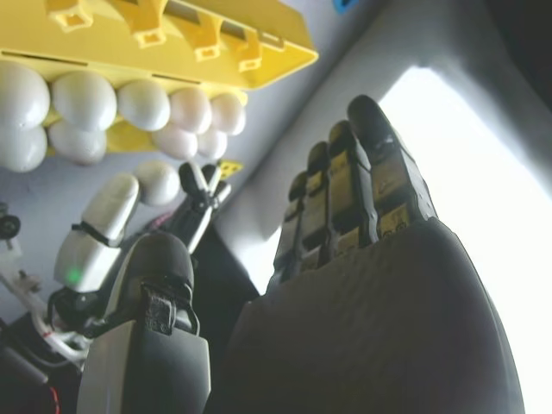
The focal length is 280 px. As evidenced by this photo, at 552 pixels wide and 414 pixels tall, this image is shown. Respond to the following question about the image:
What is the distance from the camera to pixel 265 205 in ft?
1.796

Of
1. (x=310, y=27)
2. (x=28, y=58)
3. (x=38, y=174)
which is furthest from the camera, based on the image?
(x=310, y=27)

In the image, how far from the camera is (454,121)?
1.103 feet

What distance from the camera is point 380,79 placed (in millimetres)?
370

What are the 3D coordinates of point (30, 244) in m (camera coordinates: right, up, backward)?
(-0.328, -0.037, -0.344)

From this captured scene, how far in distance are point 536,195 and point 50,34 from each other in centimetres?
46.0

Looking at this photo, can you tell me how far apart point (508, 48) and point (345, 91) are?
18.9 centimetres

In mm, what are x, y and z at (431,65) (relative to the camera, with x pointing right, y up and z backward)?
(168, 180, -335)

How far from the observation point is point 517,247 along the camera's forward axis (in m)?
0.343

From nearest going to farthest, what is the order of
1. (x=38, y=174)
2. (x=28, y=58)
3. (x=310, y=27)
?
1. (x=28, y=58)
2. (x=38, y=174)
3. (x=310, y=27)

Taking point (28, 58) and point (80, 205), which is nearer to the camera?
point (28, 58)

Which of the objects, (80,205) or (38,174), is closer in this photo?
(38,174)

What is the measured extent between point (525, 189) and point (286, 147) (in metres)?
0.332

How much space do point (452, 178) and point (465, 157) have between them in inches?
1.17

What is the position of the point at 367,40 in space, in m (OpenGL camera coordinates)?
(0.101, 0.234, -0.373)

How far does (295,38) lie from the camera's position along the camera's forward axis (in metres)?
0.213

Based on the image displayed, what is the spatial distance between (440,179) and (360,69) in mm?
183

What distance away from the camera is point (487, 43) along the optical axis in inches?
12.13

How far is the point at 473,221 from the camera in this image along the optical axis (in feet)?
1.179

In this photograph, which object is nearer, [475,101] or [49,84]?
[49,84]

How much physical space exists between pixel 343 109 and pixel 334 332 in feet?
1.273

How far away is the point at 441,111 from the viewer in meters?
0.341

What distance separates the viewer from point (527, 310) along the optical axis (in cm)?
35.9
